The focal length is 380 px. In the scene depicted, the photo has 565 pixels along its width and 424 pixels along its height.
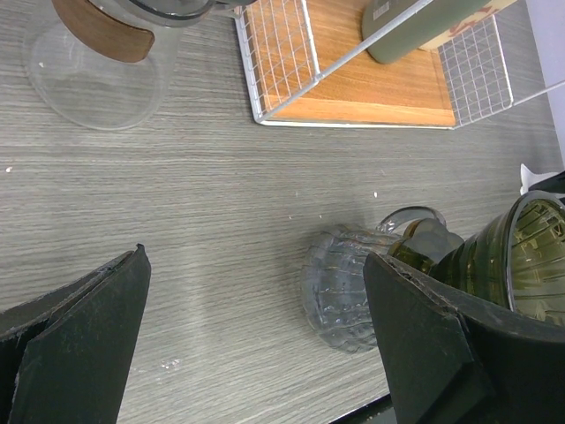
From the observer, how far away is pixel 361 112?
38.9cm

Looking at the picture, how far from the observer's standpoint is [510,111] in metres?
0.617

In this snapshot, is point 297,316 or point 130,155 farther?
point 297,316

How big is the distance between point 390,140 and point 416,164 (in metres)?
0.047

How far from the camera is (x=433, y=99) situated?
0.471 m

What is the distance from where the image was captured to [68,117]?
0.788 ft

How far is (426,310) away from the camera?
9.6 centimetres

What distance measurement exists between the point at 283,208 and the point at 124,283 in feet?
0.714

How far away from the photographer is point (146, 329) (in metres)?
0.247

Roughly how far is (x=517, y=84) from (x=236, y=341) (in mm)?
649

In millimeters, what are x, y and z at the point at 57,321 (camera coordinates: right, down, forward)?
(-49, 24, 80)

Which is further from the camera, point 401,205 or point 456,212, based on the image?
point 456,212

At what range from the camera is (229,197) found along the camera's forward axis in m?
0.300

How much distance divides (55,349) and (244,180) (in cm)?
23.9

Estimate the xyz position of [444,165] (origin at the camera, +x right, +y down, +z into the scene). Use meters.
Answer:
(0.201, -0.058, 0.482)

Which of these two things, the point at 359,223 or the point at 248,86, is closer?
the point at 248,86

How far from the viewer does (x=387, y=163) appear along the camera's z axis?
1.377ft
